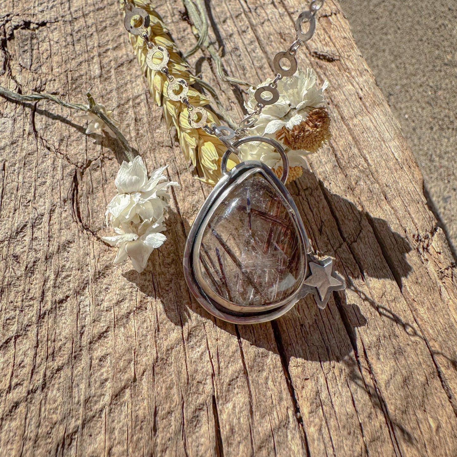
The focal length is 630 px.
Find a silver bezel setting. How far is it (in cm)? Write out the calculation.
Position in the image: (195, 241)
Edges: (232, 322), (248, 160)
Span in the image = √((248 − 232)² + (322 − 160)²) = 163 px
True span ≈ 3.3 cm
Distance = focal length × true span ÷ span in the image = 630 × 3.3 ÷ 163 = 12.8 cm
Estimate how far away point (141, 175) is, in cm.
12.8
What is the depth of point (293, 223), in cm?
12.9
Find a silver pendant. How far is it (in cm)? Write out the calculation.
Position in the image: (253, 246)
Edges: (227, 128), (268, 320)
Span in the image = √((268 − 227)² + (320 − 128)²) = 196 px
True span ≈ 4.0 cm
Distance = focal length × true span ÷ span in the image = 630 × 4.0 ÷ 196 = 12.9 cm
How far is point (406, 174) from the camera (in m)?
0.15
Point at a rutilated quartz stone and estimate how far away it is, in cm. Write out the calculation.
Position in the image: (251, 247)
Edges: (250, 176), (253, 305)
Span in the image = √((253 − 250)² + (305 − 176)²) = 129 px
True span ≈ 2.6 cm
Distance = focal length × true span ÷ span in the image = 630 × 2.6 ÷ 129 = 12.7 cm
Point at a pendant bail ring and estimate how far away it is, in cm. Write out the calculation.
Position in the image: (261, 140)
Edges: (226, 150), (287, 157)
Span in the image = √((287 − 226)² + (157 − 150)²) = 61 px
True span ≈ 1.3 cm
Distance = focal length × true span ÷ span in the image = 630 × 1.3 ÷ 61 = 13.4 cm
